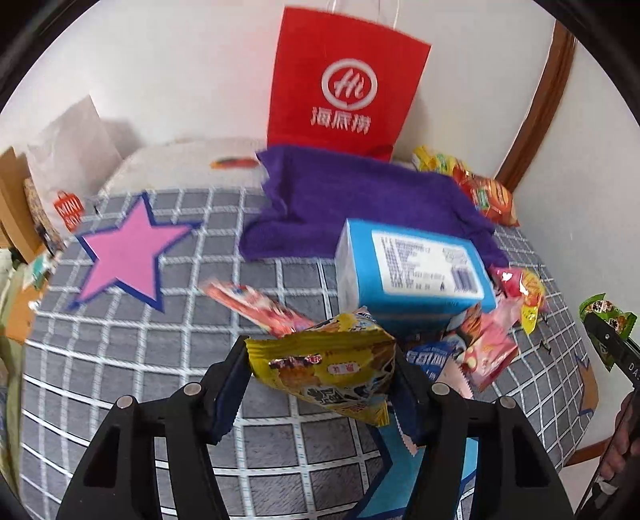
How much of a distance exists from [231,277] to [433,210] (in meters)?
0.332

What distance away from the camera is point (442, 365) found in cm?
16.0

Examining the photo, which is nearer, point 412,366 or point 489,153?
point 412,366

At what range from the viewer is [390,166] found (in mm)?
379

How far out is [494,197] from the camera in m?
0.396

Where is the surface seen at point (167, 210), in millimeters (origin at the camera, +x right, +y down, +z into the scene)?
(-189, -86, 262)

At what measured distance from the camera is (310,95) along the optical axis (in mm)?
292

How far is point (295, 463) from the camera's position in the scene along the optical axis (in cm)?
13.7

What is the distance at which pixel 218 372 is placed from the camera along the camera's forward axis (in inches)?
3.21

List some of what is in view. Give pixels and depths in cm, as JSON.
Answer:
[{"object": "bedspread", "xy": [120, 360], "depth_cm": 15.1}, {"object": "yellow snack bag", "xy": [328, 376], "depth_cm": 8.5}]

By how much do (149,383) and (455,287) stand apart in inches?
10.70

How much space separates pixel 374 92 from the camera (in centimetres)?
28.9

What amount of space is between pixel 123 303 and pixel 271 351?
0.191 metres

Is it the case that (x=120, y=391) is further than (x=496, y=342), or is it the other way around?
(x=496, y=342)

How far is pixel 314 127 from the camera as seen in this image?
0.340 metres

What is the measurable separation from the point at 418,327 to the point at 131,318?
0.877 ft

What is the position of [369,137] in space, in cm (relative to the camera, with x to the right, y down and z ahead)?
(8.9, -23.7, 35.8)

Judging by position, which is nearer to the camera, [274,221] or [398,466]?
[398,466]
